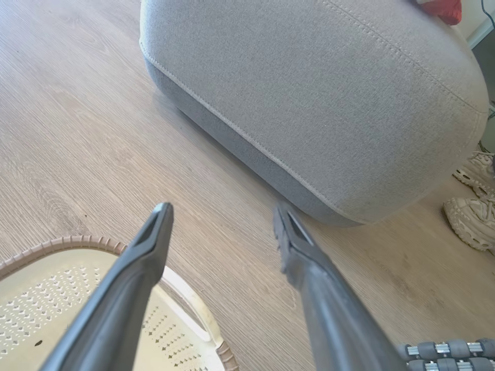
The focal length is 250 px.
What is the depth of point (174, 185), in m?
0.478
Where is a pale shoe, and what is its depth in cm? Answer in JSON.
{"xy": [474, 173], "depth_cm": 86.0}
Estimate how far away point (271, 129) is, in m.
0.409
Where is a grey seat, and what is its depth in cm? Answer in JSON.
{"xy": [330, 85], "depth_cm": 32.8}
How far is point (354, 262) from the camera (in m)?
0.527
